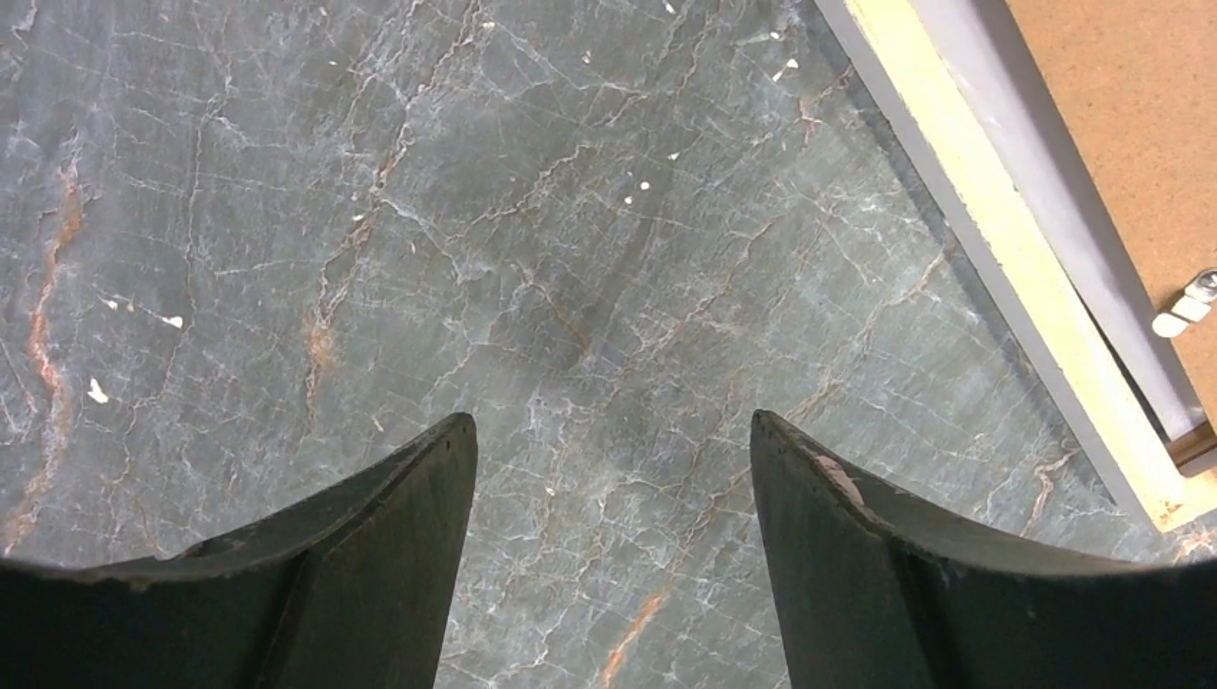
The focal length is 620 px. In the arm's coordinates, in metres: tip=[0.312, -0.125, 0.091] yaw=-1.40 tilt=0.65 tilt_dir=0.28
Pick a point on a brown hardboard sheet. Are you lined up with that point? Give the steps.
Brown hardboard sheet: pixel (1125, 50)
Going straight down, the gripper lands at: (630, 346)
Offset right in the image ≈ 0.128 m
Offset up in the image ≈ 0.090 m
Image right, in the arm's axes = (cos(yaw), sin(yaw)) = (cos(-1.40), sin(-1.40)) = (0.170, -0.985)
Image up, in the arm's axes = (-sin(yaw), cos(yaw)) = (0.985, 0.170)
Move = offset right × image right + offset up × image up = 0.128 × (0.170, -0.985) + 0.090 × (0.985, 0.170) = (0.110, -0.111) m
Goal = tip + move = (0.312, -0.125) + (0.110, -0.111) = (0.422, -0.236) m
Distance to move = √(0.110² + (-0.111)²) = 0.156 m
Lined up (within 0.02 m)? 0.156 ≥ 0.02, so no
